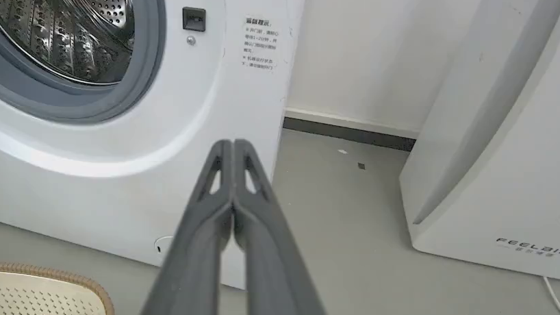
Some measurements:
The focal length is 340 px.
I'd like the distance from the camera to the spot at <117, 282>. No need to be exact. The spot at <117, 282> is at a depth of 59 cm.
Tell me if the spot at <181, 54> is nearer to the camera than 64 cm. Yes
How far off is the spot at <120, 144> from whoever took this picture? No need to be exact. As far as I can tell, the spot at <120, 144> is 43 cm from the camera.
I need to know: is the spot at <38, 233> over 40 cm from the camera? Yes
